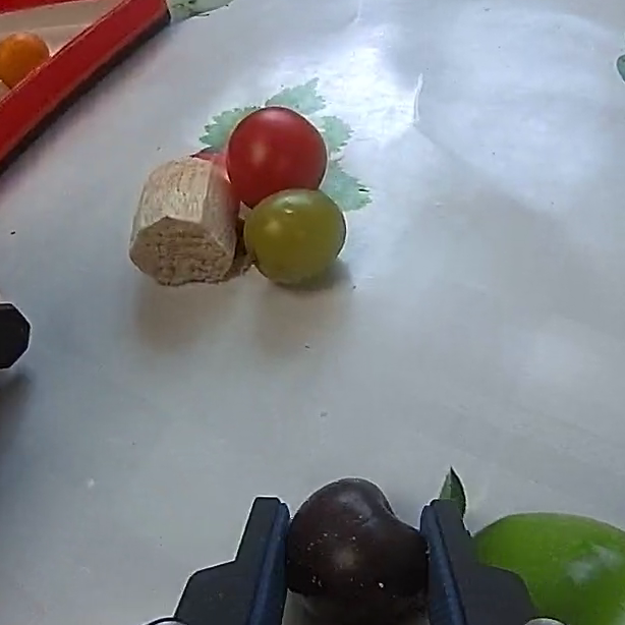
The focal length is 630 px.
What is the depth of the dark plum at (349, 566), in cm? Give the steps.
Physical size ~ 2.3 cm
Opposite edges: (311, 603), (400, 519)
Size in pixels = sqrt((400 - 311)**2 + (603 - 519)**2) = 122 px
Depth = focal length * physical size / size in pixels = 630 * 2.3 / 122 = 11.9 cm
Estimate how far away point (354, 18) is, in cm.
26.9
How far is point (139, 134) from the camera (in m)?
0.233
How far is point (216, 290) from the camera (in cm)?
17.8
